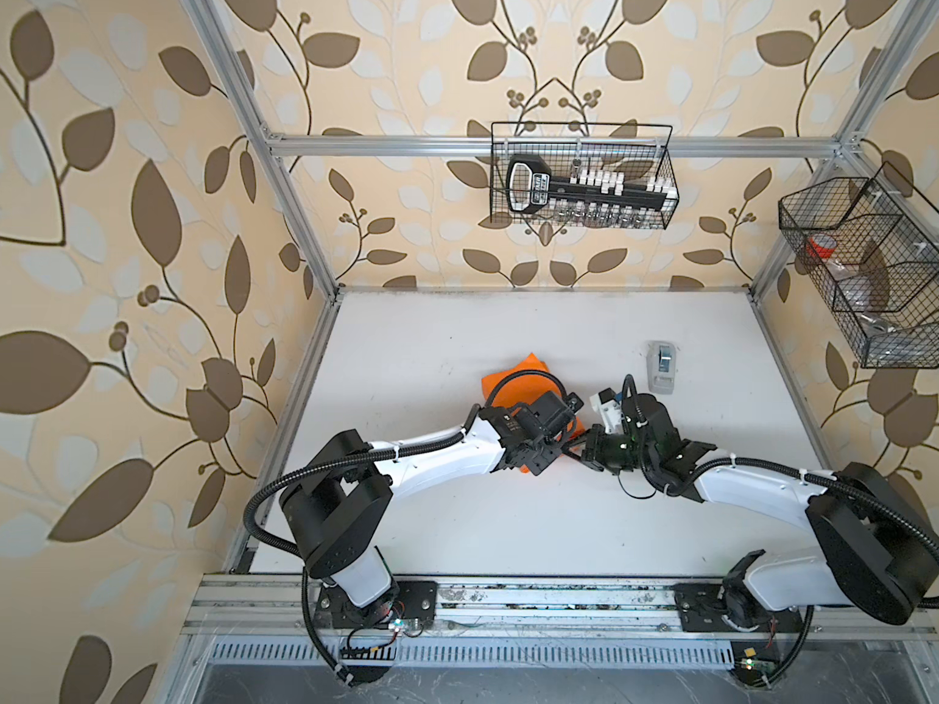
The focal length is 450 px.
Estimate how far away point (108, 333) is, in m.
0.604
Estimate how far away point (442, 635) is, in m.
0.730
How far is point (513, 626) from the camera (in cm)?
74.0
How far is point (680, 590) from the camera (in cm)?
76.5
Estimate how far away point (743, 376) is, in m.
1.047
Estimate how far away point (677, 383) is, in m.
1.022
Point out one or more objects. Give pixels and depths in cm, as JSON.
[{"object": "black tool set in basket", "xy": [530, 187], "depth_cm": 86.1}, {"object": "red capped item in basket", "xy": [819, 244], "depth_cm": 88.8}, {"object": "white tape dispenser", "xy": [661, 355], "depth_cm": 102.3}, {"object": "aluminium base rail", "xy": [242, 621], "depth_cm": 74.2}]
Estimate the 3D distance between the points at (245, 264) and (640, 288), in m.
0.965
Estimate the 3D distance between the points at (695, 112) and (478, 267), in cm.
61.3
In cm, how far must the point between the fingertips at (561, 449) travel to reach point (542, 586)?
23.6
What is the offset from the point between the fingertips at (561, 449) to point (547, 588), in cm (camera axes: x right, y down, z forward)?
-3.0, 22.6, -6.9
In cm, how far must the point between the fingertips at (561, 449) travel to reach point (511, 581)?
24.4
